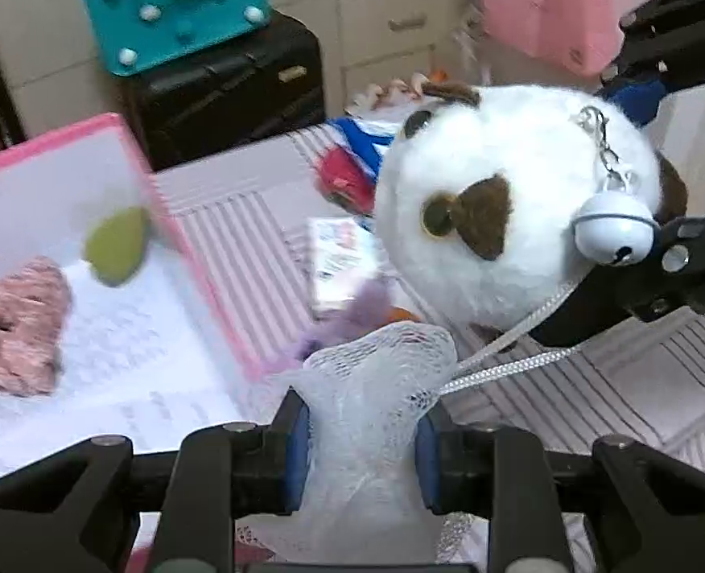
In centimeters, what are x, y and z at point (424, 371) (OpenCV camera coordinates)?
(1.8, 2.2, 15.1)

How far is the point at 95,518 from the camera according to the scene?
0.074 meters

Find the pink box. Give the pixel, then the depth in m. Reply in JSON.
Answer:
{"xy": [162, 334], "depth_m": 0.370}

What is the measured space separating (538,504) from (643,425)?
0.284 metres

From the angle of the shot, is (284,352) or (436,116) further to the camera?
(284,352)

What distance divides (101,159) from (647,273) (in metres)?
0.354

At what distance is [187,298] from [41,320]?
97 mm

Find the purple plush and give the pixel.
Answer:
(363, 311)

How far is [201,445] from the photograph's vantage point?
0.106m

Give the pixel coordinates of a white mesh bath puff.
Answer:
(373, 398)

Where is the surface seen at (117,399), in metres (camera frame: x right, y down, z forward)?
(-0.141, 0.069, 0.337)

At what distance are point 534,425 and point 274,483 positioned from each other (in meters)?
0.252

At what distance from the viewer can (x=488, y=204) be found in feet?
0.432

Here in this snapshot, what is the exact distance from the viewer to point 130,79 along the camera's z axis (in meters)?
0.906

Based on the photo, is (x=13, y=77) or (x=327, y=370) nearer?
(x=327, y=370)

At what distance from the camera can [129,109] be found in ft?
3.063

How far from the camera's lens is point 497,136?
140mm

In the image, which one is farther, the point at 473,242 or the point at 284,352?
the point at 284,352

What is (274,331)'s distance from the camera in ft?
1.246

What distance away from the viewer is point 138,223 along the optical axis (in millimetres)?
401
